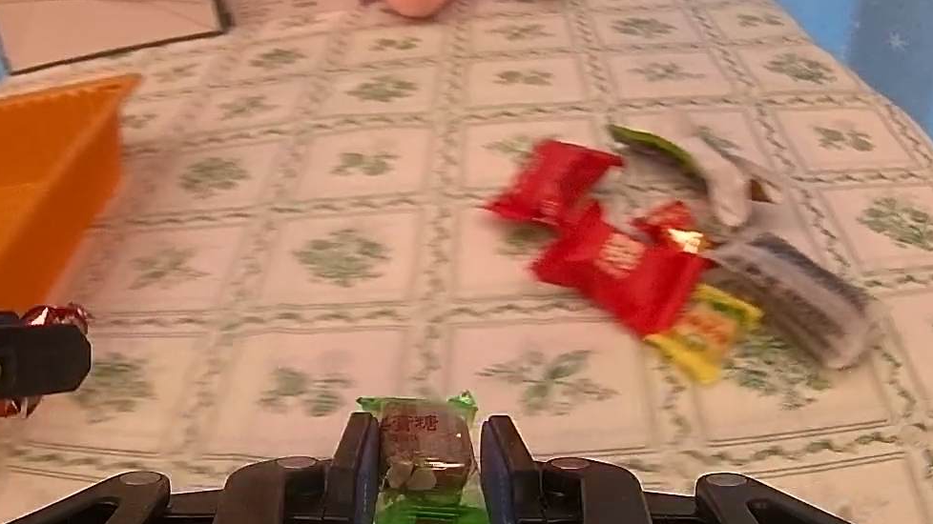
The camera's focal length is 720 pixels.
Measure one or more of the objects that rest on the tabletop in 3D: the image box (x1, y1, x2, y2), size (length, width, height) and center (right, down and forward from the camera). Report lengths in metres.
clear plastic snack package: [713, 232, 881, 371], [0.081, 0.036, 0.022], [0.145, 0.019, 0.292] m

